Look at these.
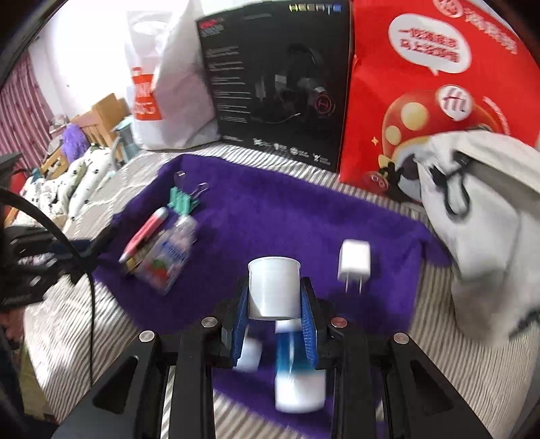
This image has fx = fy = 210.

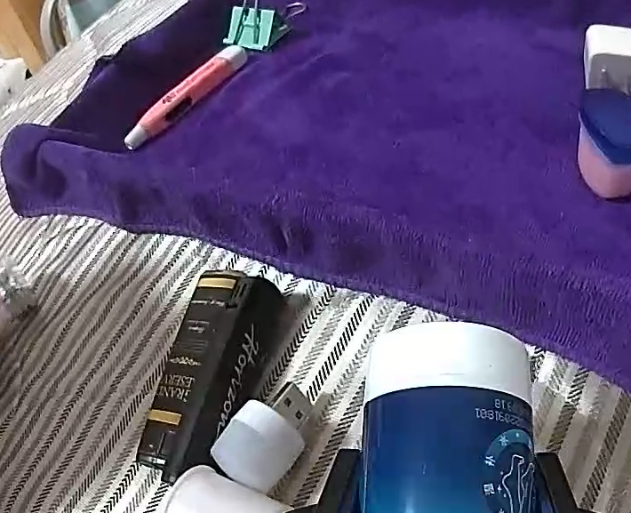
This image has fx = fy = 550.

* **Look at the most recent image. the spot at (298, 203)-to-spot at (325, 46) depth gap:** 12.6 centimeters
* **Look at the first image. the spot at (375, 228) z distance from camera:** 19.3 centimeters
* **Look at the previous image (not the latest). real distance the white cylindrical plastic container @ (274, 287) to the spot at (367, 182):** 19.0 centimeters
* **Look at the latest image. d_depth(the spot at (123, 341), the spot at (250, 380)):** 3.5 centimeters
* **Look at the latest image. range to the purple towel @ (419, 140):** 23.6 centimeters
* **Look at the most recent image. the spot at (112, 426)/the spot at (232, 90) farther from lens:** the spot at (232, 90)
